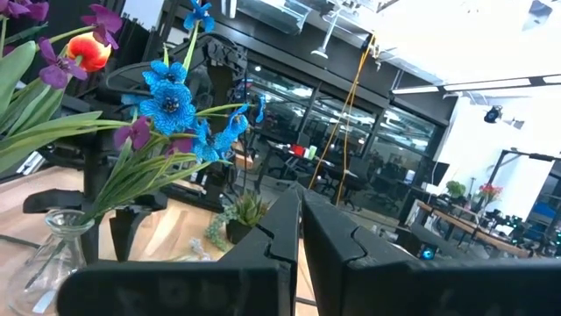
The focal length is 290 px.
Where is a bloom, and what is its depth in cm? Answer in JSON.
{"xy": [63, 67], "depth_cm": 20.7}
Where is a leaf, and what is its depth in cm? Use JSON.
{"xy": [16, 61], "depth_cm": 17.5}
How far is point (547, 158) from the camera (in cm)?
329.0
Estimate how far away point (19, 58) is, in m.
0.176
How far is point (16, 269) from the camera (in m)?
0.339
